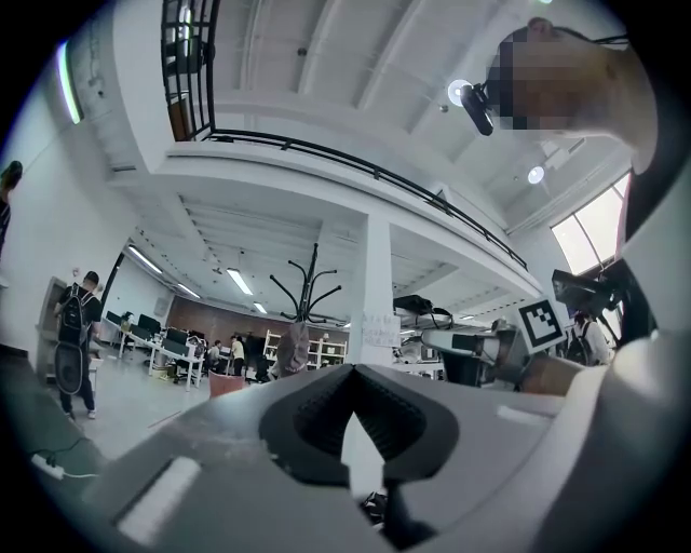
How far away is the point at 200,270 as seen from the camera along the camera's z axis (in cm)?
308.1

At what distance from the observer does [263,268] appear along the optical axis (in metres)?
2.877

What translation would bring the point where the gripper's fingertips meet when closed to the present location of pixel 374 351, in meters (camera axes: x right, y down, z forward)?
(0.146, 0.386, 0.812)

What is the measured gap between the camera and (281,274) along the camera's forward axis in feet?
9.982

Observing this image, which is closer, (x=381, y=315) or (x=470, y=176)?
(x=381, y=315)

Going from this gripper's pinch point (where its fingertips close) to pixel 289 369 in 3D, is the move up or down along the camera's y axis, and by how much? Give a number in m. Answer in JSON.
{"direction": "down", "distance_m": 0.306}

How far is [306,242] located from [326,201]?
98.2 cm

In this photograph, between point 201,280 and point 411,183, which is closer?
point 411,183

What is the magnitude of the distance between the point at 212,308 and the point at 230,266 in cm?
253.9

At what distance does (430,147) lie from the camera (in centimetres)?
264.3

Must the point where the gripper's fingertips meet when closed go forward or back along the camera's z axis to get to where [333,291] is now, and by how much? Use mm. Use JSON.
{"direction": "forward", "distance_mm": 653}

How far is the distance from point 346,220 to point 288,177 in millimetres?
641

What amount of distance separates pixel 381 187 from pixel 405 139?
2339 millimetres

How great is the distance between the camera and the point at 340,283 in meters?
3.123

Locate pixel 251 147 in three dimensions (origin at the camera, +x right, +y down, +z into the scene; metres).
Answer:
(-0.907, -1.223, 1.142)

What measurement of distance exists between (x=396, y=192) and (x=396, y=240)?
48.6 centimetres

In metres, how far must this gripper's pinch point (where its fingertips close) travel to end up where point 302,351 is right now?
0.602

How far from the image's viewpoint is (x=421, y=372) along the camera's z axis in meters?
1.027

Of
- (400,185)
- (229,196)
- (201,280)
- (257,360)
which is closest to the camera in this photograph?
(229,196)

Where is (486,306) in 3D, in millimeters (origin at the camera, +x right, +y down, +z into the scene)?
(3515, 710, 3403)

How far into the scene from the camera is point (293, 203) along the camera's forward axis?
4.232 feet

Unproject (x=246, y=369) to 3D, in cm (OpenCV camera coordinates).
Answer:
(-294.6, 265.9, 391.7)

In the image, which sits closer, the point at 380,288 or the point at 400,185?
the point at 380,288

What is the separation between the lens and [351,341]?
1.076 metres

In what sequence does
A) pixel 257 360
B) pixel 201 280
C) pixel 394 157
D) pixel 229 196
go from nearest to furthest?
pixel 229 196 → pixel 394 157 → pixel 201 280 → pixel 257 360

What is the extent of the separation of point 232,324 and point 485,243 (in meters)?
6.200

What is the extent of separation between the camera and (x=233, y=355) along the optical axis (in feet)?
12.614
